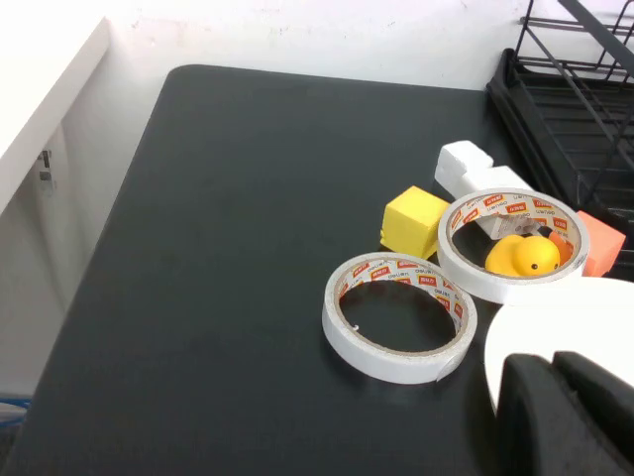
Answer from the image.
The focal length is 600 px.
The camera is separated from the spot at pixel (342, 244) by 45.2 centimetres.
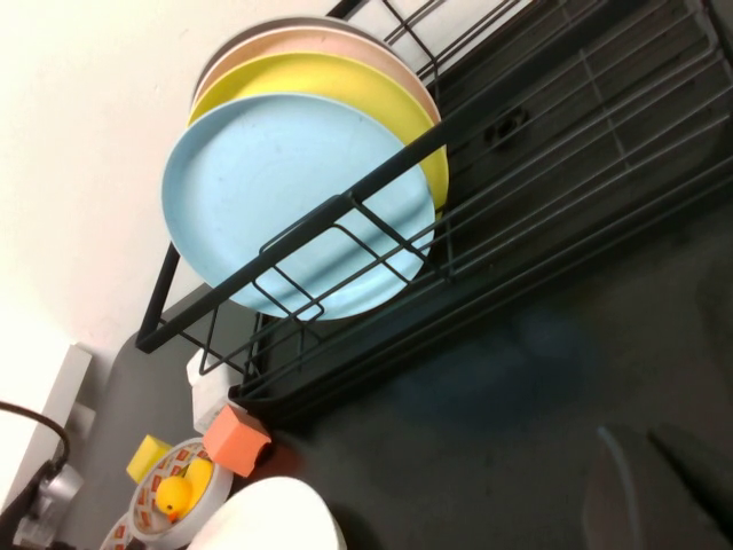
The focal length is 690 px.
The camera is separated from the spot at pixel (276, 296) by 53.3 centimetres.
